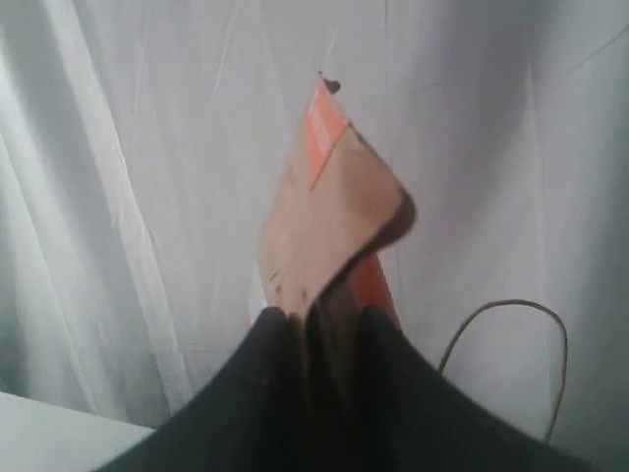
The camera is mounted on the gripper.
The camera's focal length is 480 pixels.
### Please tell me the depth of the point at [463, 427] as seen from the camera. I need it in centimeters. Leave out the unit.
6.8

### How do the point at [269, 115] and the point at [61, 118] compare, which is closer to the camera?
point at [269, 115]

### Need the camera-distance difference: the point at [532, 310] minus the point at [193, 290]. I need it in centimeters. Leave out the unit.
-20.8

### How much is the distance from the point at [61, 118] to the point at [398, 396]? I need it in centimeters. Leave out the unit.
76.8

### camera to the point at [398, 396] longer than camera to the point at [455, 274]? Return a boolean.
false

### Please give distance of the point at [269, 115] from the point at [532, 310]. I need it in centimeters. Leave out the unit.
36.2

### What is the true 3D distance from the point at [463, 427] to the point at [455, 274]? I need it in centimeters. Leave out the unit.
49.1

